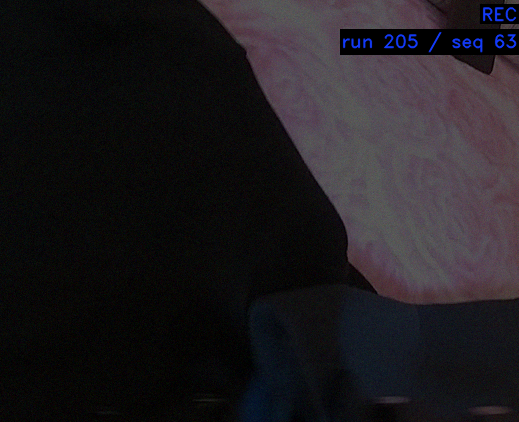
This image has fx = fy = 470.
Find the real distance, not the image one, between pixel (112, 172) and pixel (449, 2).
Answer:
It comes to 18.1 in.
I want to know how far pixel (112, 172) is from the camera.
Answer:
Depth: 7.1 in.
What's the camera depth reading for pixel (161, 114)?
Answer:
Estimated at 8.0 in.
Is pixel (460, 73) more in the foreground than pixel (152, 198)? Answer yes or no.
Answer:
No.
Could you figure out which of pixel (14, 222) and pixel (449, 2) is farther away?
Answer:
It would be pixel (449, 2).
